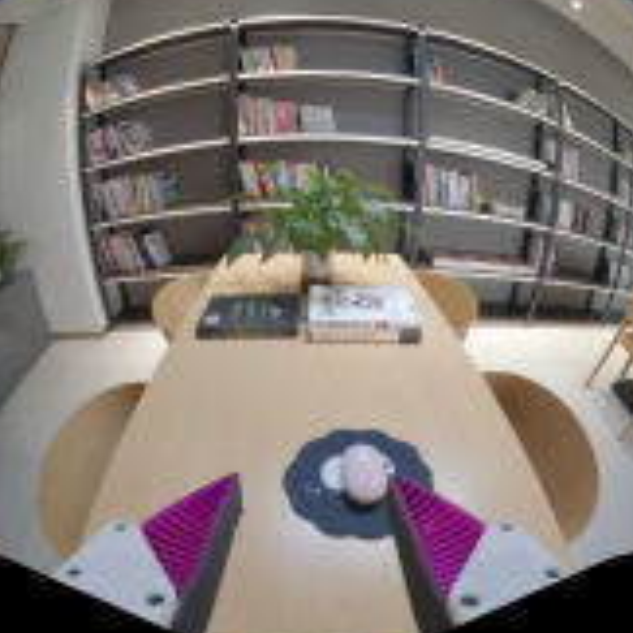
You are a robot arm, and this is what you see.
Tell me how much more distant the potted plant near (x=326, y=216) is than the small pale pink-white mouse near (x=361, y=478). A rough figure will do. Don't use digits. Four hundred fifteen millimetres.
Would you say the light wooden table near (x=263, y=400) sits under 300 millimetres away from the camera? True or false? False.
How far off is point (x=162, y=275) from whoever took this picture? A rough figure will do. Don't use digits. Two thousand one hundred eighty-eight millimetres.
